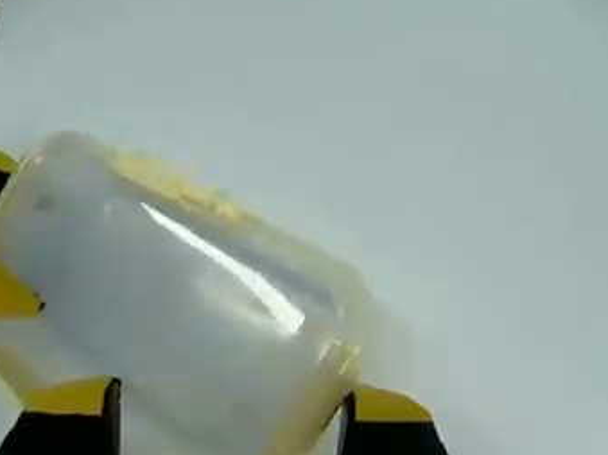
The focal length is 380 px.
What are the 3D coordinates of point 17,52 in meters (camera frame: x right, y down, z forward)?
(-0.307, -0.194, 0.293)

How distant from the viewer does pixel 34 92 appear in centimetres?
26.6

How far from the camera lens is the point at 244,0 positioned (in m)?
0.270

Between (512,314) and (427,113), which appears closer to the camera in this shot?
(512,314)

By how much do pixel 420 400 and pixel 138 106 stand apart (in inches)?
10.36

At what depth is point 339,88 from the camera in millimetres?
234

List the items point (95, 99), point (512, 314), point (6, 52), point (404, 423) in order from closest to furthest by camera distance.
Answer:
point (404, 423), point (512, 314), point (95, 99), point (6, 52)

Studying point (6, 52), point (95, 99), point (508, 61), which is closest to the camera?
point (508, 61)

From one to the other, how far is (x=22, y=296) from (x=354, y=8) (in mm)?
287

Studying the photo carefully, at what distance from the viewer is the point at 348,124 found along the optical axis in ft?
0.740

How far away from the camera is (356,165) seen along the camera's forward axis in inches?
8.55

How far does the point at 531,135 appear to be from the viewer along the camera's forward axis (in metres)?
0.214

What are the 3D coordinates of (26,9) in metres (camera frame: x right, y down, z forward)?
(-0.338, -0.279, 0.321)

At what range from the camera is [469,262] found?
0.640ft

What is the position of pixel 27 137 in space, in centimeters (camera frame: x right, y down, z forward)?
(-23.0, -7.5, 25.0)

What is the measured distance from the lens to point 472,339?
0.600ft

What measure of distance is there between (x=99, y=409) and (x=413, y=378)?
15.2 centimetres

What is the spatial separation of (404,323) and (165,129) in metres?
0.192

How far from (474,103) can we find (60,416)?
0.263 metres

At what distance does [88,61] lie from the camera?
26.8 cm

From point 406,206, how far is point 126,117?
0.201 meters

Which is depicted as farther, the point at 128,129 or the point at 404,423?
the point at 128,129

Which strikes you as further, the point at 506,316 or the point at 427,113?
the point at 427,113
